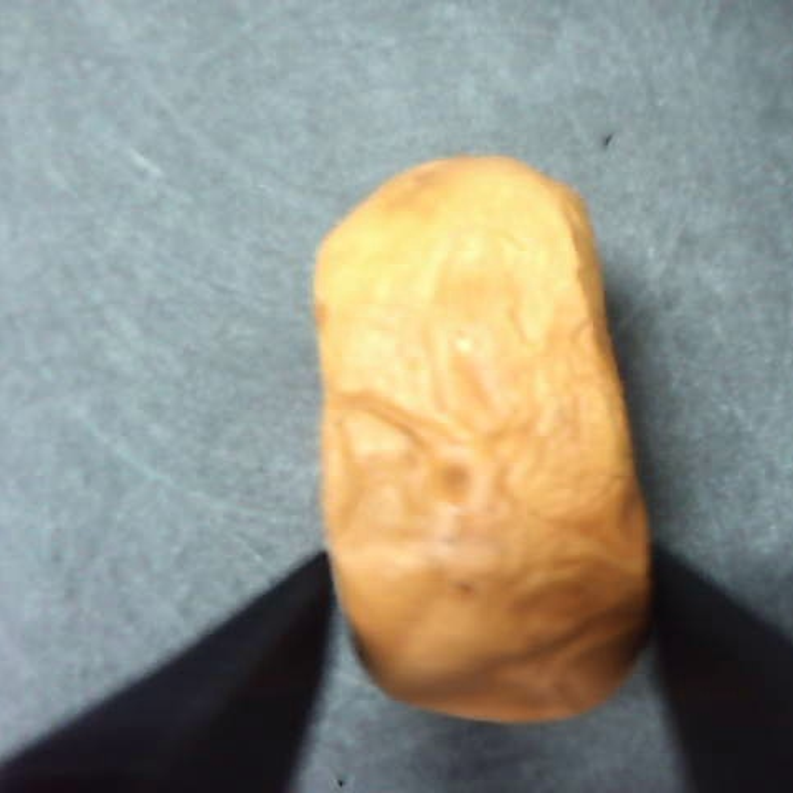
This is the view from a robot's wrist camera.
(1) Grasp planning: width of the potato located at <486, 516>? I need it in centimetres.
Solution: 4.2 cm
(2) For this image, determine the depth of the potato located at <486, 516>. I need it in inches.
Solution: 3.8 in
